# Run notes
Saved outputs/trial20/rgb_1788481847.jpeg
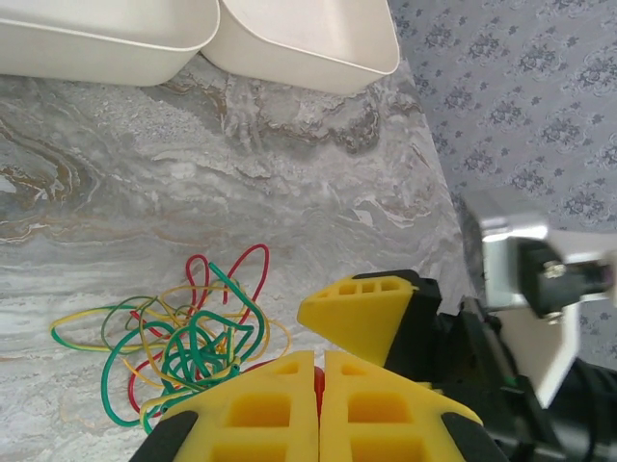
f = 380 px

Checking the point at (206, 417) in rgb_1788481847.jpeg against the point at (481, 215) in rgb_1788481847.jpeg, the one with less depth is the point at (206, 417) in rgb_1788481847.jpeg.
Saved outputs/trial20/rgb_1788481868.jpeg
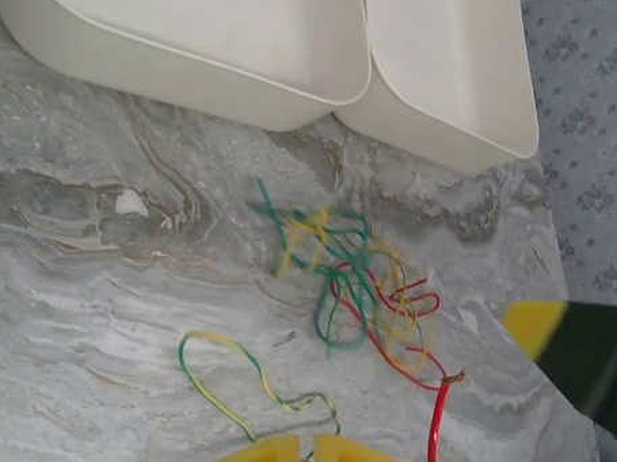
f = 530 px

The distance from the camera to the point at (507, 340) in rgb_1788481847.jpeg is 17.0 cm.
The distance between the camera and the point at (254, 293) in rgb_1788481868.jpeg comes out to 39.0 cm.
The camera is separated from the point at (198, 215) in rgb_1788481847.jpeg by 33.7 cm.
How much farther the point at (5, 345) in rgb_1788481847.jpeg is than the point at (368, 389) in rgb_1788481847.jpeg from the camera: 16.4 cm.
